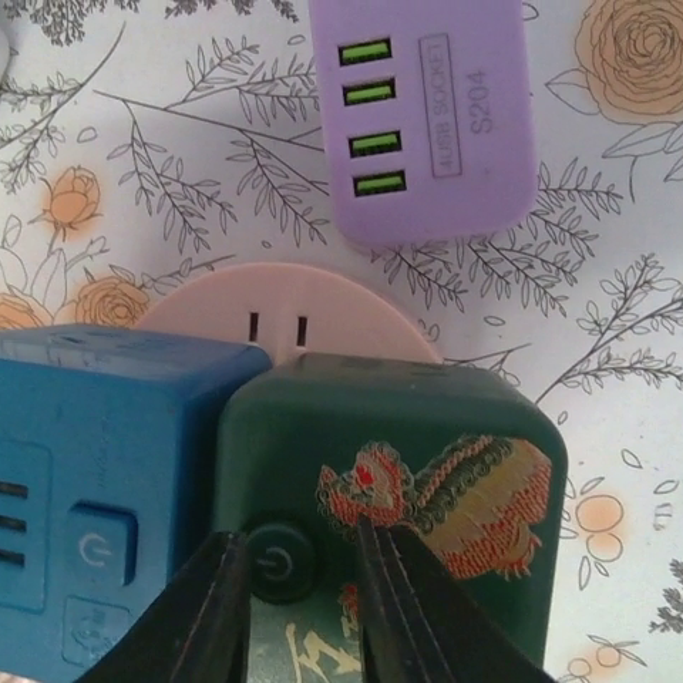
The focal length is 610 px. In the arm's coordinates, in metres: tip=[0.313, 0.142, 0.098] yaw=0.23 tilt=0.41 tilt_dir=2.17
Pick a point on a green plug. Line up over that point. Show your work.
Green plug: pixel (436, 456)
Spot straight below the gripper: (316, 562)
Offset right in the image ≈ 0.019 m
Offset up in the image ≈ 0.017 m
Image right, in the arm's axes = (cos(yaw), sin(yaw)) = (cos(0.23), sin(0.23)) = (0.974, 0.228)
Image up, in the arm's axes = (-sin(yaw), cos(yaw)) = (-0.228, 0.974)
Move = offset right · image right + offset up · image up = 0.019 · (0.974, 0.228) + 0.017 · (-0.228, 0.974) = (0.015, 0.021) m
New position = tip + move = (0.313, 0.142) + (0.015, 0.021) = (0.328, 0.163) m
Distance to move = √(0.015² + 0.021²) = 0.026 m
Lined up to begin with (within 0.02 m)? 0.026 ≥ 0.02, so no
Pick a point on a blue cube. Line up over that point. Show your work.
Blue cube: pixel (37, 470)
Spot straight below the gripper: (316, 562)
Offset right in the image ≈ -0.048 m
Offset up in the image ≈ 0.012 m
Image right, in the arm's axes = (cos(yaw), sin(yaw)) = (cos(0.23), sin(0.23)) = (0.974, 0.228)
Image up, in the arm's axes = (-sin(yaw), cos(yaw)) = (-0.228, 0.974)
Move = offset right · image right + offset up · image up = -0.048 · (0.974, 0.228) + 0.012 · (-0.228, 0.974) = (-0.049, 0.001) m
New position = tip + move = (0.313, 0.142) + (-0.049, 0.001) = (0.264, 0.143) m
Distance to move = √((-0.049)² + 0.001²) = 0.049 m
Lined up to begin with (within 0.02 m)? 0.049 ≥ 0.02, so no
